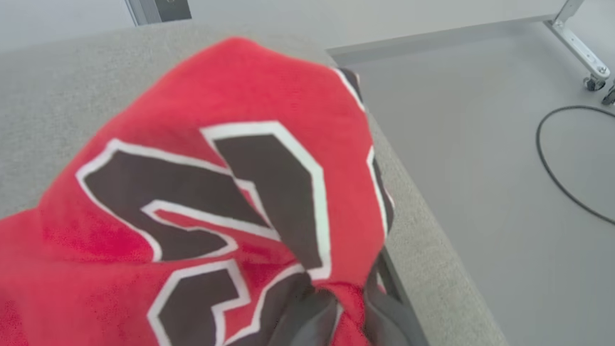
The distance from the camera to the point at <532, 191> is 589 mm.
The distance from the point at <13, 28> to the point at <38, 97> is 250 mm.
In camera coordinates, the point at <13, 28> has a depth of 433 mm.
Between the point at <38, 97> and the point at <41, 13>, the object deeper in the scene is the point at <41, 13>.
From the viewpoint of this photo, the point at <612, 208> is 557 mm away.
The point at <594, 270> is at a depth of 515 mm.
